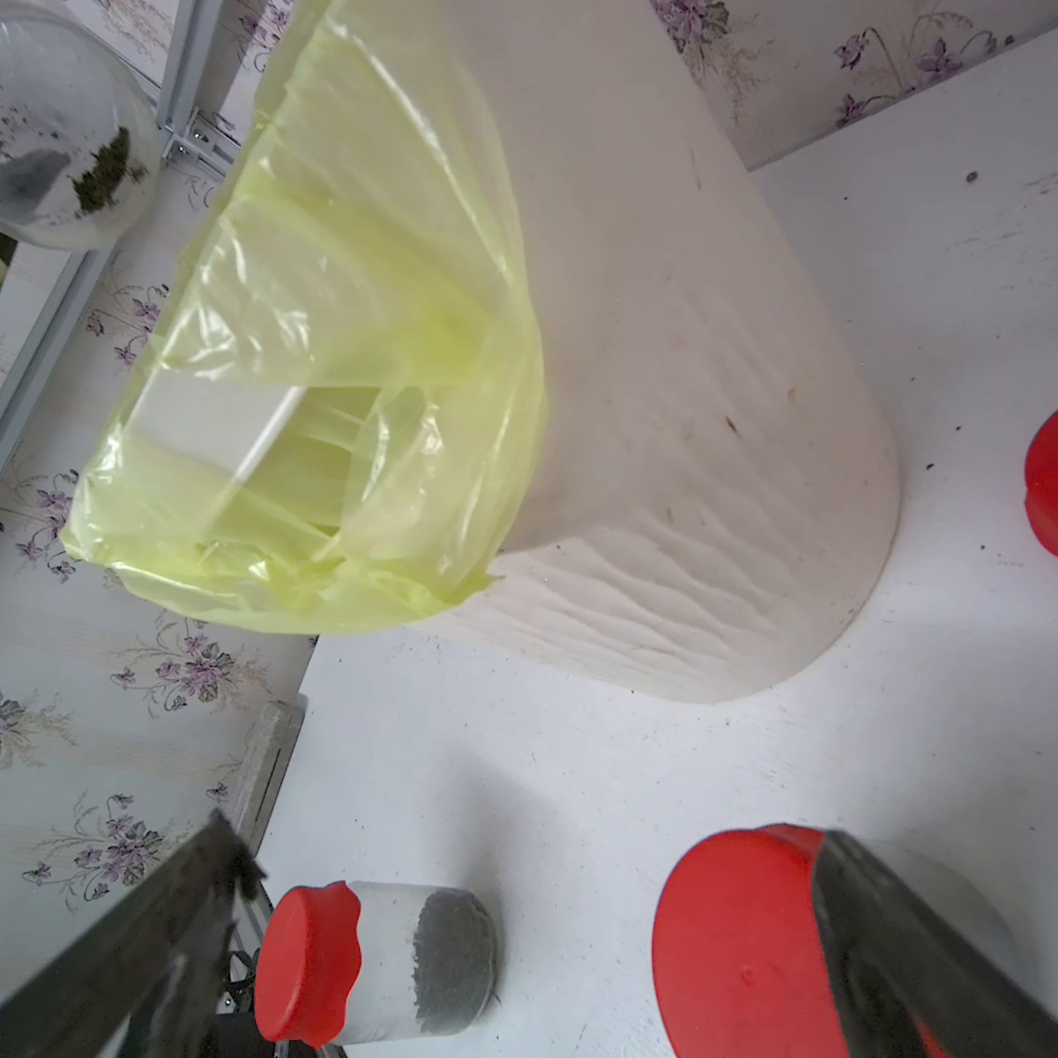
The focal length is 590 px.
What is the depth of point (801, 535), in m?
0.241
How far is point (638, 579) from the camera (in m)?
0.214
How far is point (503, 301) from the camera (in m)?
0.119
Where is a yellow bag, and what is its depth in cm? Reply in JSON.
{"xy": [349, 284], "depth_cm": 11.5}
